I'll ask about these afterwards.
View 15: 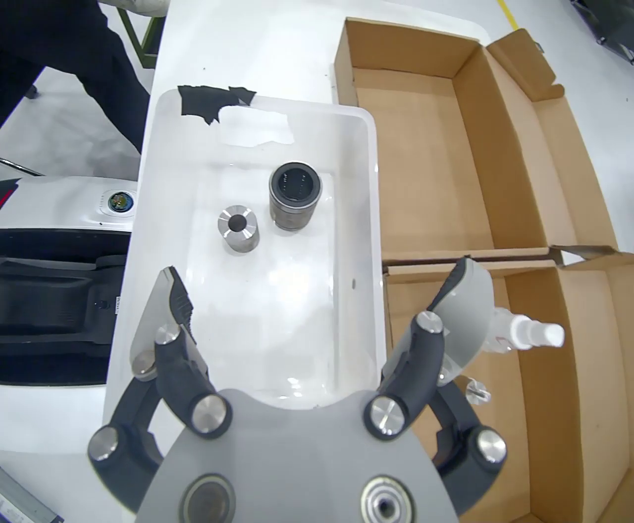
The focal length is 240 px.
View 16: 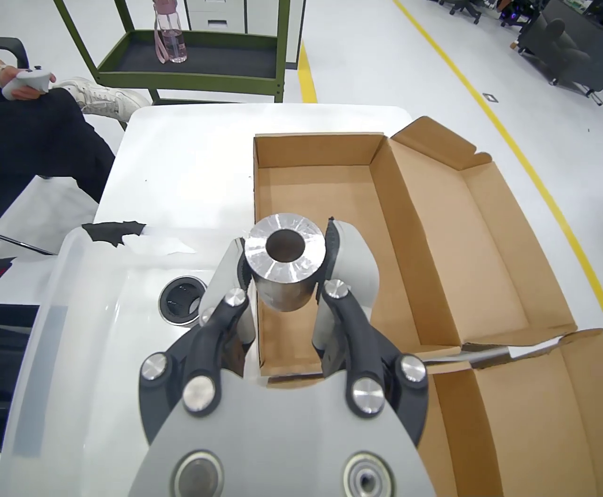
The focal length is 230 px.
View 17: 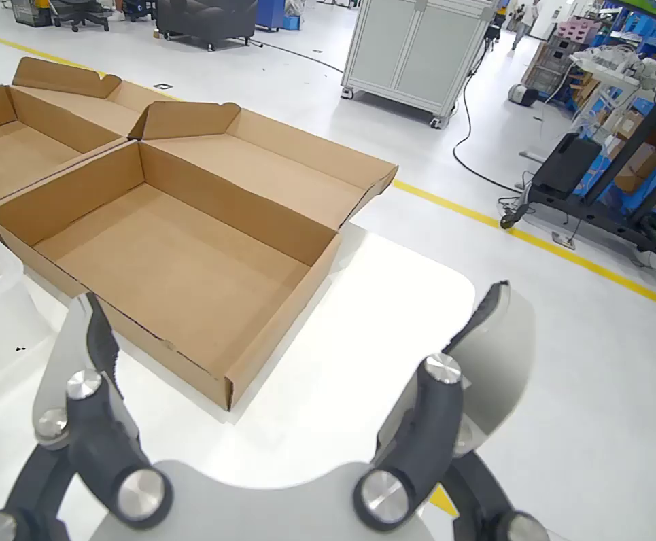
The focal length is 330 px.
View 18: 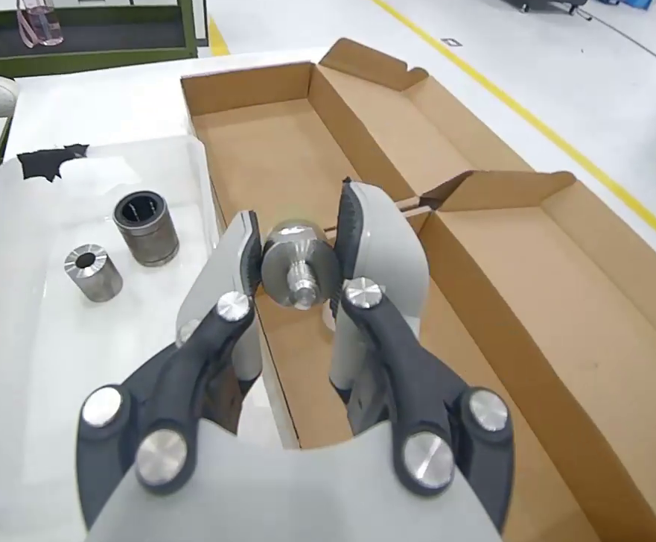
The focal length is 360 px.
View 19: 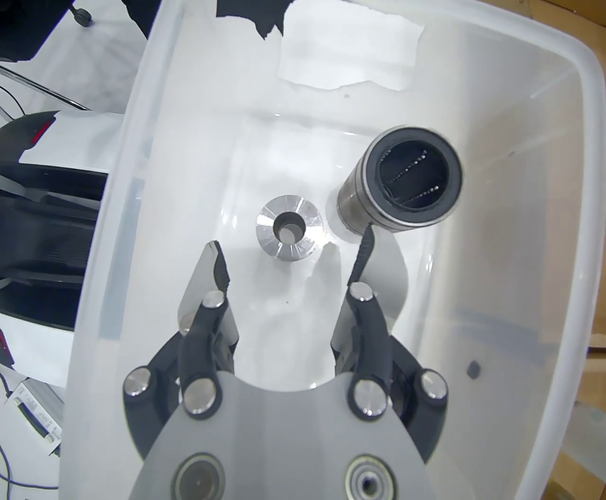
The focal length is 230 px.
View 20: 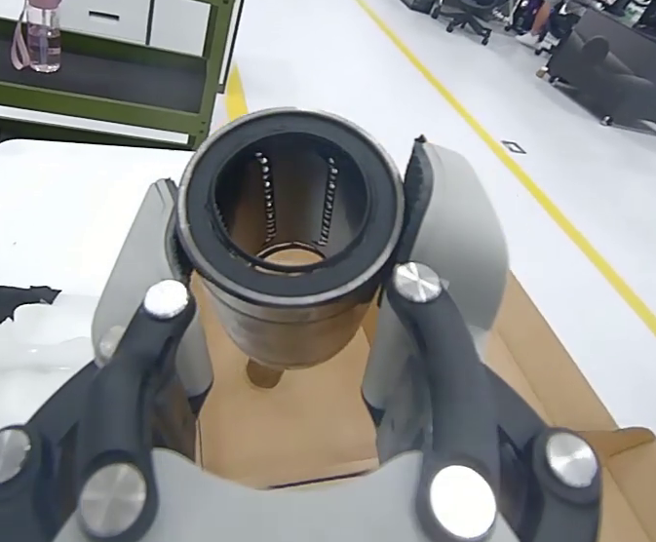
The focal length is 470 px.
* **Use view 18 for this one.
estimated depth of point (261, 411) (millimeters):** 333
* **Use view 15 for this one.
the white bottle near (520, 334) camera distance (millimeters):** 166
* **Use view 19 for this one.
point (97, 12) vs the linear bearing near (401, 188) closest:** linear bearing near (401, 188)
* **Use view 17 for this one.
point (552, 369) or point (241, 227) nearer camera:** point (241, 227)
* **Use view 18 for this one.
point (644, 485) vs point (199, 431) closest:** point (199, 431)
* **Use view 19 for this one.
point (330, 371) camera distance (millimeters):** 171
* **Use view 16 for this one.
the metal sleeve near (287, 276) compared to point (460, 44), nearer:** metal sleeve near (287, 276)
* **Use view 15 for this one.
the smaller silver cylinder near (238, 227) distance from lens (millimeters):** 233
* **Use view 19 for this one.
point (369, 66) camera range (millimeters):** 122
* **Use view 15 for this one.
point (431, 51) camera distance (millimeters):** 328
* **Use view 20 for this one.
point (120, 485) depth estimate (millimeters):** 62
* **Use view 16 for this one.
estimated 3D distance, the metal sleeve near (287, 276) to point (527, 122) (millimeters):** 2344
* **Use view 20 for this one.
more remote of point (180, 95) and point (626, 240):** point (626, 240)
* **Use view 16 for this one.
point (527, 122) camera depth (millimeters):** 1479
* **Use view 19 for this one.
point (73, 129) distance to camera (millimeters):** 420
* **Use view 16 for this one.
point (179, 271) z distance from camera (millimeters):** 311
